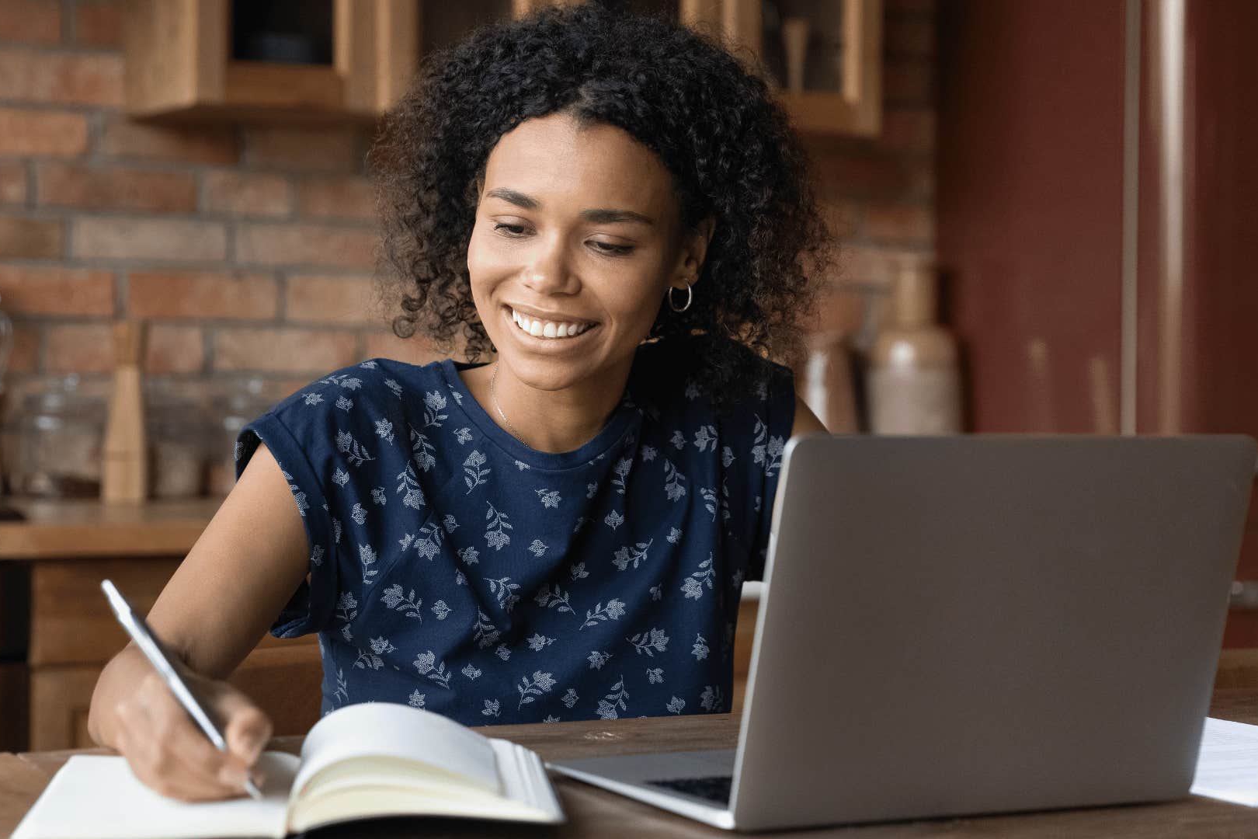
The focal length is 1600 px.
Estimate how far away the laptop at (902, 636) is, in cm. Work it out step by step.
Edges: (555, 764), (1201, 747)
True span ≈ 32.8 cm
Apparent span = √((1201 − 555)² + (764 − 747)²) = 646 px
Depth = focal length × true span ÷ apparent span = 1600 × 32.8 ÷ 646 = 81.2 cm
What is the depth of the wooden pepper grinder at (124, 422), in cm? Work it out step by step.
Edges: (125, 319), (124, 504)
True span ≈ 29.5 cm
Apparent span = √((125 − 124)² + (504 − 319)²) = 185 px
Depth = focal length × true span ÷ apparent span = 1600 × 29.5 ÷ 185 = 255.1 cm
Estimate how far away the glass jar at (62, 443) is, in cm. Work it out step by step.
Edges: (55, 379), (55, 498)
True span ≈ 19.6 cm
Apparent span = 498 − 379 = 119 px
Depth = focal length × true span ÷ apparent span = 1600 × 19.6 ÷ 119 = 263.5 cm
